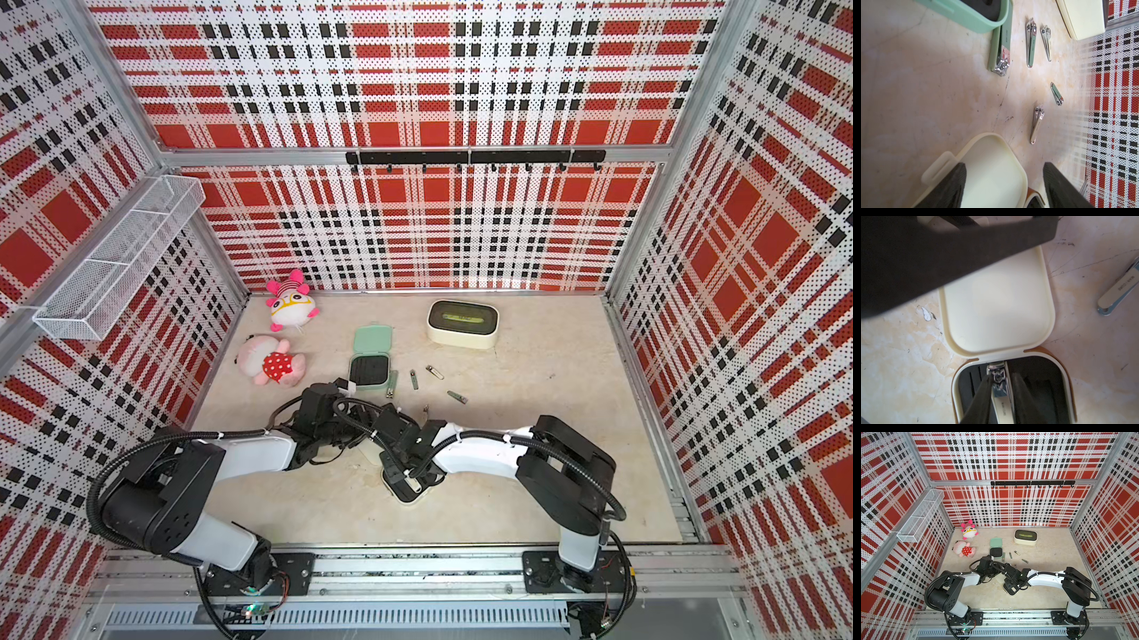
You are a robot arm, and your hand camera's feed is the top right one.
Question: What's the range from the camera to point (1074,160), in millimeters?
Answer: 389

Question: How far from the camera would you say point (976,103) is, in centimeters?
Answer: 10.8

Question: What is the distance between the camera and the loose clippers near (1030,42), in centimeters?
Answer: 15.7

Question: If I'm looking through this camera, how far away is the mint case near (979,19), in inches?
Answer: 3.4

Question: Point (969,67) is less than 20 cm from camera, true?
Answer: Yep

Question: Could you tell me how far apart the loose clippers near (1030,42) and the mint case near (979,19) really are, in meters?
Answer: 0.094

